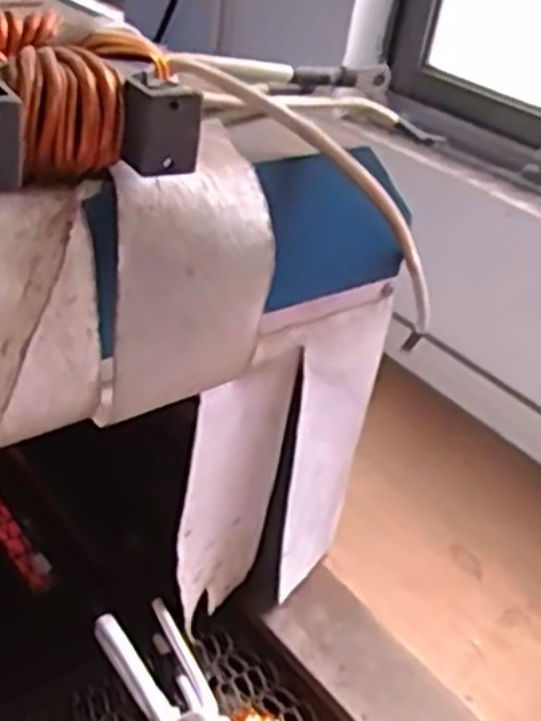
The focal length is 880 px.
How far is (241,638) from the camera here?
1.949ft

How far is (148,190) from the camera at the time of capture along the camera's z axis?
0.370 metres

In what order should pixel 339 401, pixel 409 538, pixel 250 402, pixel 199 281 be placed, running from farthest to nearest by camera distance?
pixel 409 538 > pixel 339 401 > pixel 250 402 > pixel 199 281

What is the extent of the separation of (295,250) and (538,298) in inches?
29.12

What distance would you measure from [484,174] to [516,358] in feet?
0.824

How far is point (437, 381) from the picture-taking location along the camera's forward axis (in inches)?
48.79

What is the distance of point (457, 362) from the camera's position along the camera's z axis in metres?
1.214

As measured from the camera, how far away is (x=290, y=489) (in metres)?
0.551

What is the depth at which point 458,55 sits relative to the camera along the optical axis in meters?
1.376

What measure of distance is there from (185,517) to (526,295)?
2.480 feet

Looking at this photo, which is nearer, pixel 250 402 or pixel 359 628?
pixel 250 402

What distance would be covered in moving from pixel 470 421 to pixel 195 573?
0.759 metres

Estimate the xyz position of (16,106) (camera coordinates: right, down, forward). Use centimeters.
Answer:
(-9.1, -9.1, 30.3)

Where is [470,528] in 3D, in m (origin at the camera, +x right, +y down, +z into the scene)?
(0.227, 0.191, 1.053)

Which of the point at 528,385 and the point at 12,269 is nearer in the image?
the point at 12,269

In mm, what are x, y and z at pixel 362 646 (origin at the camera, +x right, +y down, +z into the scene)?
(58, 183, 587)

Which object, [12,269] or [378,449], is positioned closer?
[12,269]

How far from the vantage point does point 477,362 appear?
1199 mm

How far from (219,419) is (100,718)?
19.7cm

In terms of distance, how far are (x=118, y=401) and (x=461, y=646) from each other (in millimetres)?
634

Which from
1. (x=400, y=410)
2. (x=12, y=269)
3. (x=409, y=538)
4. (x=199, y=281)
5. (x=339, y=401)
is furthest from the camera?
(x=400, y=410)

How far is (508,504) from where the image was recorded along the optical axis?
44.18 inches

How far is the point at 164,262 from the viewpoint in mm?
370
